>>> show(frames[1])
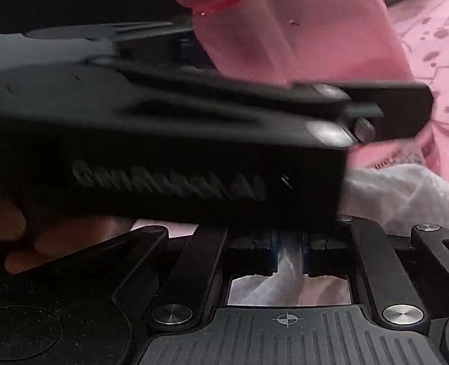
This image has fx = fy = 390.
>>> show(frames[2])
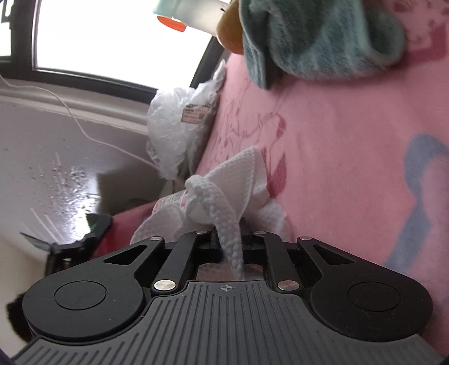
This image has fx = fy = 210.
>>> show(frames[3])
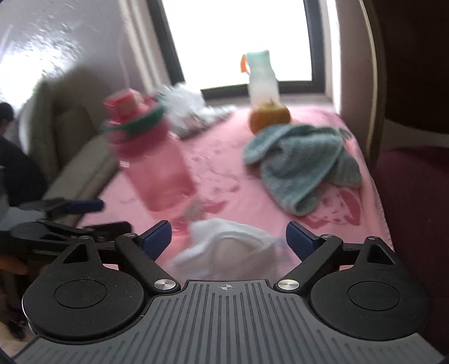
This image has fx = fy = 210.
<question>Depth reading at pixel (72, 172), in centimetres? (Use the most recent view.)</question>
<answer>43.5 centimetres</answer>
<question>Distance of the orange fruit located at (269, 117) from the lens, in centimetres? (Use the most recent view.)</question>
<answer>36.1 centimetres</answer>
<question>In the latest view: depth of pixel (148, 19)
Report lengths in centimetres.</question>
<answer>49.5 centimetres</answer>
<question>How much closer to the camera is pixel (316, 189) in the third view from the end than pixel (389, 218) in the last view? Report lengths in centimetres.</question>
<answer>14.2 centimetres</answer>
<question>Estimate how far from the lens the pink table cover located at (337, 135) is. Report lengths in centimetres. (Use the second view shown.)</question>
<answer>10.6 centimetres</answer>
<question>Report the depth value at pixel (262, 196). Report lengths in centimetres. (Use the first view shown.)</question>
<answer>7.8 centimetres</answer>
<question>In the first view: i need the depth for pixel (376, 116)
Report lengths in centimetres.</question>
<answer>11.8 centimetres</answer>
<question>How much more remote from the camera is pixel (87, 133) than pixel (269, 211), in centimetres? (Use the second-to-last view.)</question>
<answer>36.7 centimetres</answer>
